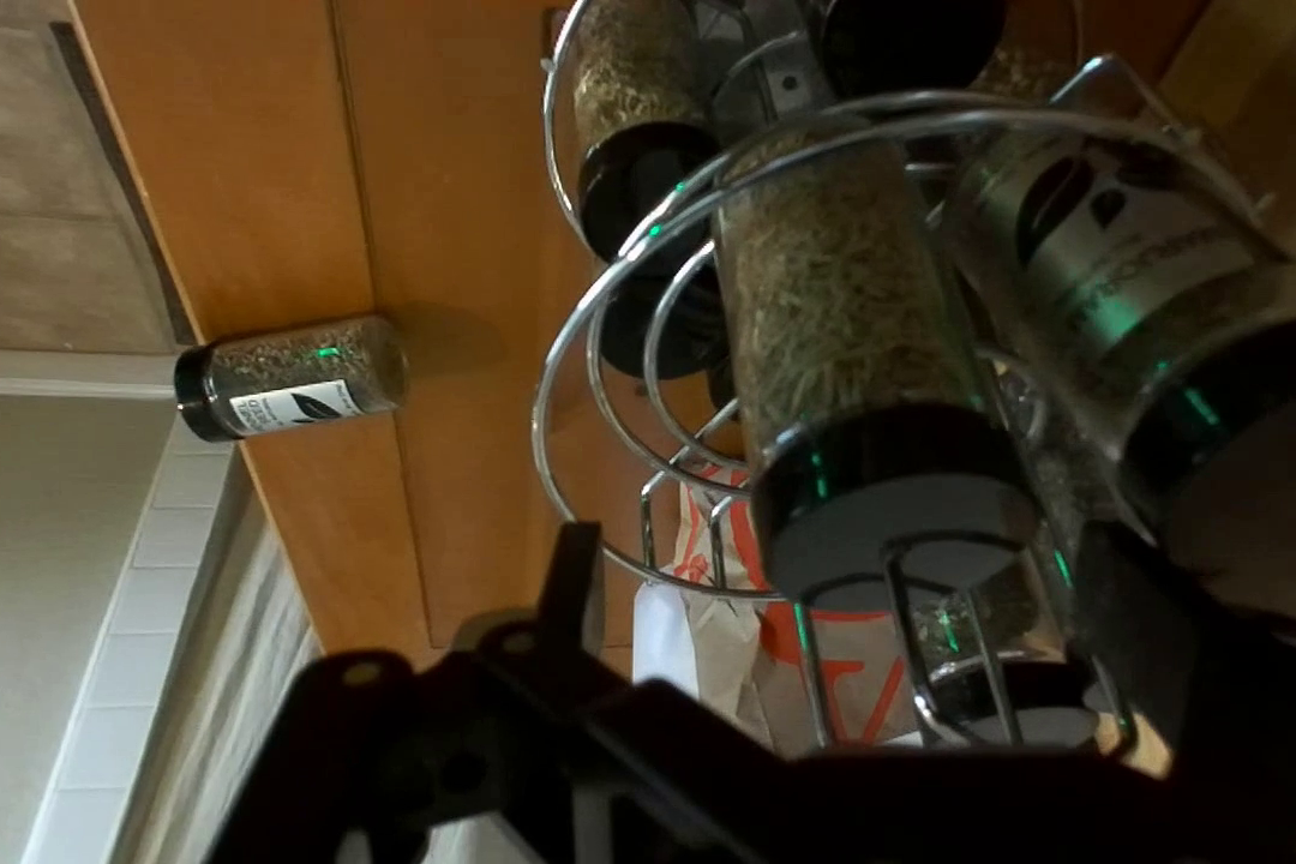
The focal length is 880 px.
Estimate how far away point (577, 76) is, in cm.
28.7
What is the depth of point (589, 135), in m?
0.265
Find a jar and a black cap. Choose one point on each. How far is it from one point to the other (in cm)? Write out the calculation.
Jar: pixel (318, 373), depth ≈ 39.0 cm
Black cap: pixel (190, 370), depth ≈ 39.5 cm
Offset across the image ≈ 5.9 cm
Depth offset = 39.5 - 39.0 = 0.5 cm
Total distance = √(offset across the image² + depth offset²) = √(5.9² + 0.5²) = 5.9 cm
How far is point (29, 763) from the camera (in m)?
1.185
